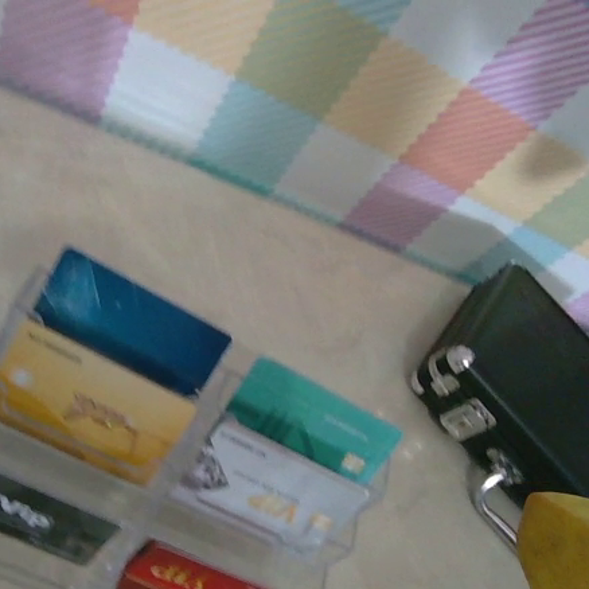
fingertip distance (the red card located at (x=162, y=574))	190 millimeters
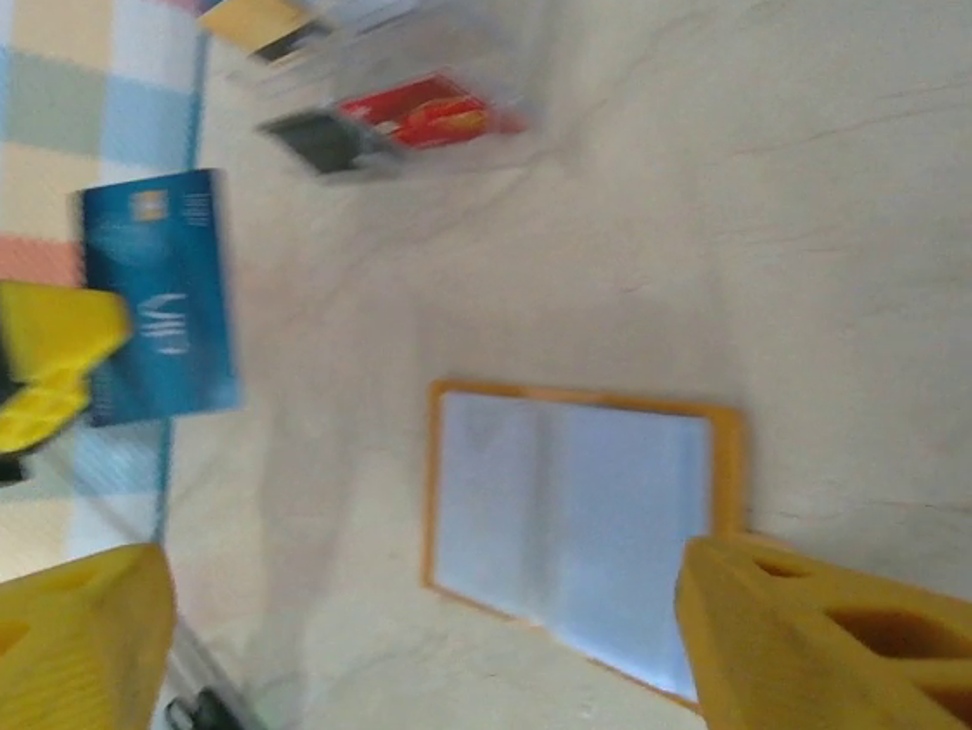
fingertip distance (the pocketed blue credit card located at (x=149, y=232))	182 millimeters
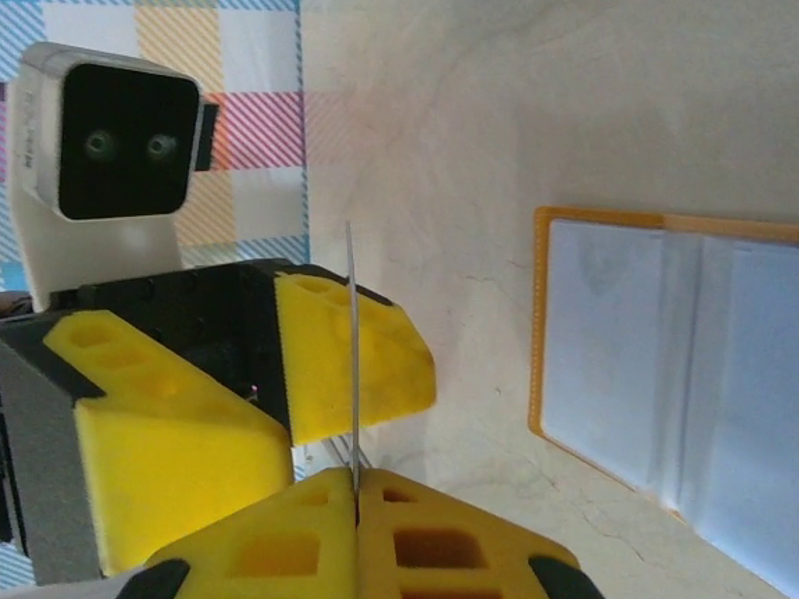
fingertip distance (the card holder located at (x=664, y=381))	137 millimeters
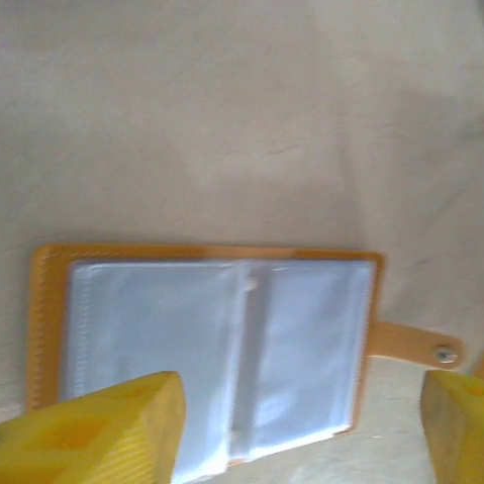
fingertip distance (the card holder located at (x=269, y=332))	87 millimeters
